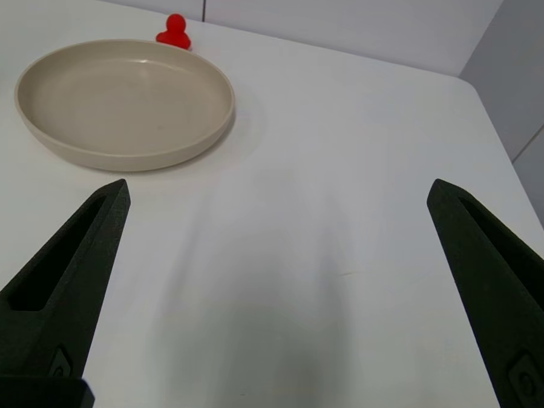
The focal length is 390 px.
1. Does the white table at (367, 171) appear deeper in the image than the spot at (322, 16)? Reply YES or NO.
NO
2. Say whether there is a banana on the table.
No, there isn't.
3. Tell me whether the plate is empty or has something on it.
The plate is empty.
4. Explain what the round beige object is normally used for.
It is a plate, normally used for holding or serving food.
